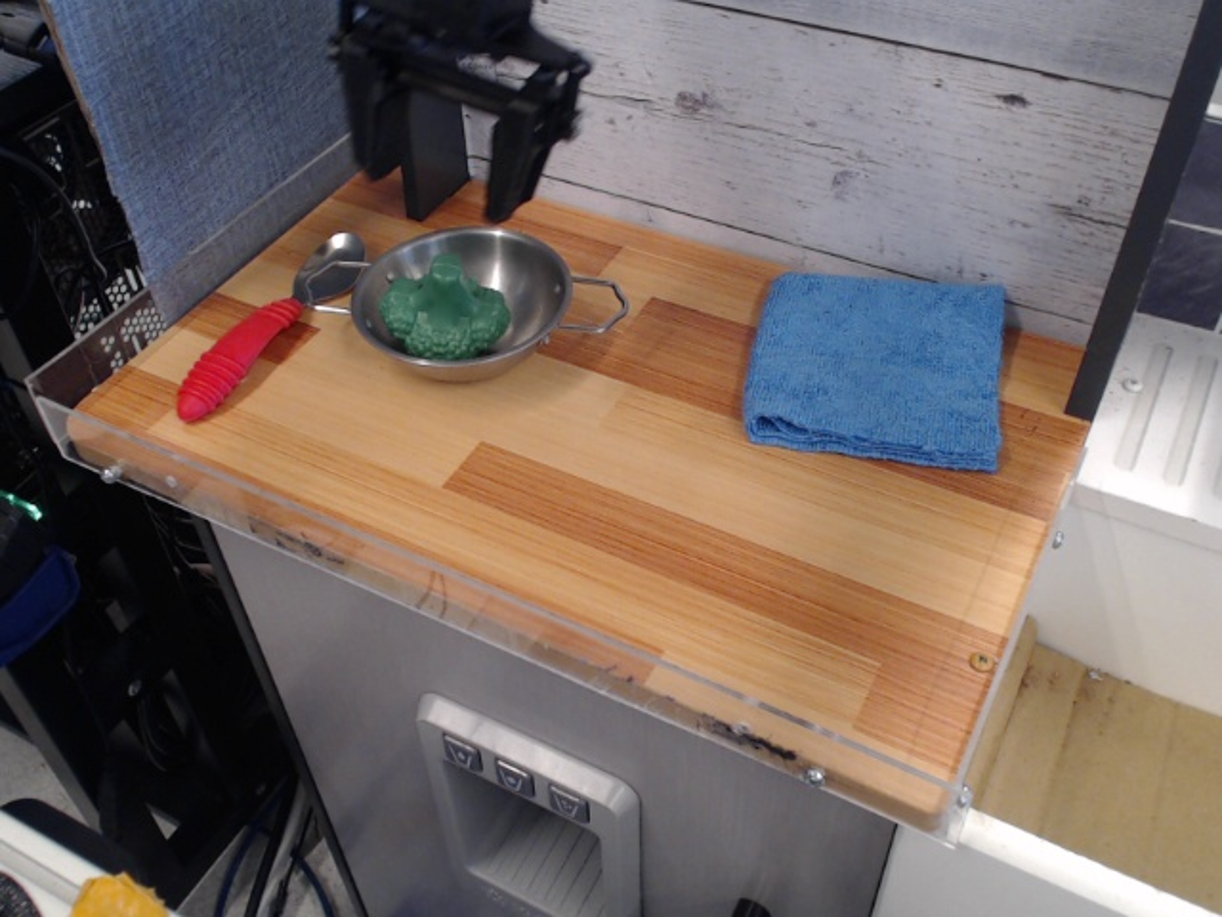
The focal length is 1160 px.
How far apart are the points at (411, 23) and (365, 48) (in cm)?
2.3
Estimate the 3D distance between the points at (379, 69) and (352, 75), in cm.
1.0
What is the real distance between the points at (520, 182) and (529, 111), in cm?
2.9
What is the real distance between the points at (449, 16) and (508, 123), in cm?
4.1
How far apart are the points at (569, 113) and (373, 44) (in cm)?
7.8
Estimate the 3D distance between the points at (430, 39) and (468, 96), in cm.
2.5
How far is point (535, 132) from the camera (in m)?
0.417
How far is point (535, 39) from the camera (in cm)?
41.9
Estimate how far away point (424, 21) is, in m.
0.410
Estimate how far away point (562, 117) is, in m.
0.417
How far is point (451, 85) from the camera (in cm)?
42.7
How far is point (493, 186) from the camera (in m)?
0.434
